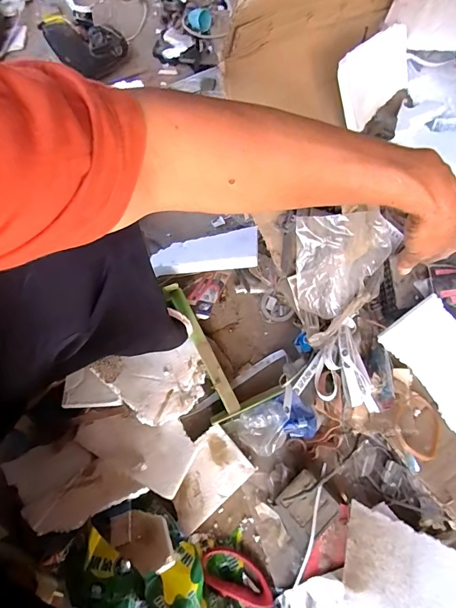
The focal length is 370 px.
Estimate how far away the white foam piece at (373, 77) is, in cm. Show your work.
Edges: (403, 24), (347, 128)
Real size ≈ 16.1 cm
Size in the image = √((403 - 347)² + (128 - 24)²) = 118 px
Depth = focal length × real size / size in the image = 370 × 16.1 / 118 = 50.5 cm
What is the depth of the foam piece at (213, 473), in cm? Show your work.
Edges: (243, 454), (178, 522)
Real size ≈ 13.2 cm
Size in the image = √((243 - 178)² + (522 - 454)²) = 94 px
Depth = focal length × real size / size in the image = 370 × 13.2 / 94 = 52.0 cm
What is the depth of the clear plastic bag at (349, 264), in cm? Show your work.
Edges: (329, 215), (329, 320)
Real size ≈ 14.5 cm
Size in the image = 320 - 215 = 105 px
Depth = focal length × real size / size in the image = 370 × 14.5 / 105 = 51.1 cm
